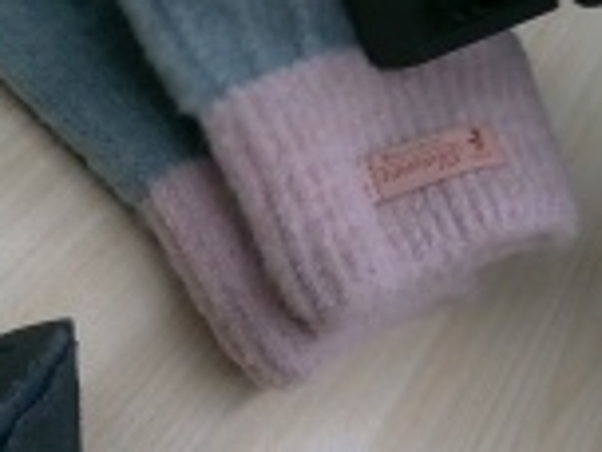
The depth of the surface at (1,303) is 7 inches.
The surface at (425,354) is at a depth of 9 inches.
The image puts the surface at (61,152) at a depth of 8 inches.
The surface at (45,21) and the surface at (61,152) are 1 inch apart.
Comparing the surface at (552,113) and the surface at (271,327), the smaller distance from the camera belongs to the surface at (271,327).
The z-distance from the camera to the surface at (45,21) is 8 inches.
